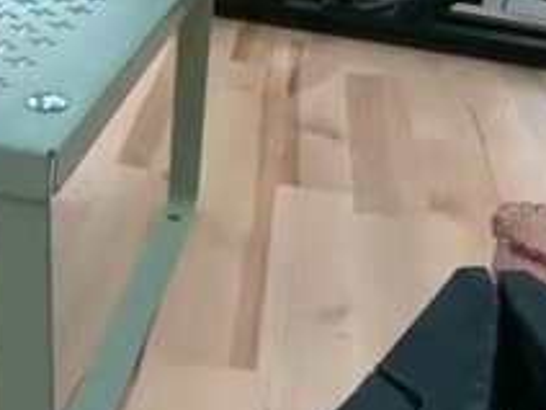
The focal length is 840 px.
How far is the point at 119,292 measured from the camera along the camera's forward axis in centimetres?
36.0

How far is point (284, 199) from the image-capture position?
440 millimetres

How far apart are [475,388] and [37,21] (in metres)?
0.196

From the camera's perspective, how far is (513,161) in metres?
0.517

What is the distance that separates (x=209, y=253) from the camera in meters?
0.391

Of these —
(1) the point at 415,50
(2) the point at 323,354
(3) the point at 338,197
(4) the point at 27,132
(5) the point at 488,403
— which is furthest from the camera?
(1) the point at 415,50

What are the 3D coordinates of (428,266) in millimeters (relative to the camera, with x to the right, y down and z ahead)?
(77, 30, 403)

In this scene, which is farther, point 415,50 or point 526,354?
point 415,50

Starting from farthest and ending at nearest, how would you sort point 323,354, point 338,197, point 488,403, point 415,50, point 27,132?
point 415,50 > point 338,197 > point 323,354 > point 27,132 > point 488,403

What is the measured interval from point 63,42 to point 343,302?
0.187 metres

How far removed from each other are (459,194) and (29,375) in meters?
0.305

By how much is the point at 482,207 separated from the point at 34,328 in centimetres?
30.7

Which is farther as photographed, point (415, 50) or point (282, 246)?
point (415, 50)

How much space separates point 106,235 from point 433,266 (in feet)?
0.500

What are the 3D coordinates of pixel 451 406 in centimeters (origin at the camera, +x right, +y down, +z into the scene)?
(1.5, 1.7, 6.8)

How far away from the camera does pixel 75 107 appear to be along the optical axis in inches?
7.78

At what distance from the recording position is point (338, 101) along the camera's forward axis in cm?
56.1

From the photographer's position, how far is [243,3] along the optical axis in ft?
2.231

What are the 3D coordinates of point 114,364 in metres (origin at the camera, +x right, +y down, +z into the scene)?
(-0.055, 0.057, 0.321)

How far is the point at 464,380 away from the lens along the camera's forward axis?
7.3 centimetres

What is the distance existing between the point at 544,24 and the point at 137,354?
54.3cm

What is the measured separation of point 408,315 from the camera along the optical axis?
36.8 cm

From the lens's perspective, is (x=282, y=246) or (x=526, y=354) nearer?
(x=526, y=354)
